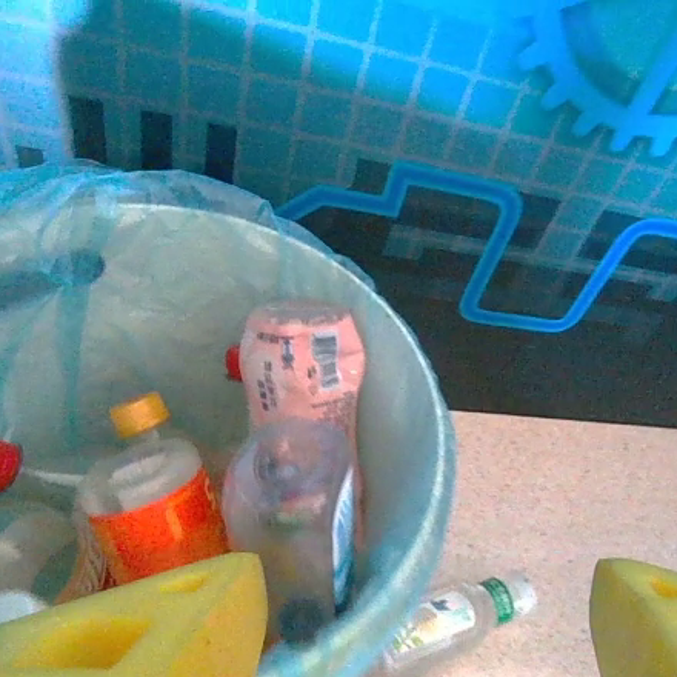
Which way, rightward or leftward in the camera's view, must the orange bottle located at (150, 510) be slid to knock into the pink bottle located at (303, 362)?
rightward
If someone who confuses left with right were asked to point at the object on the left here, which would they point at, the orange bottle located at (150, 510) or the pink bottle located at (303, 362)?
the pink bottle
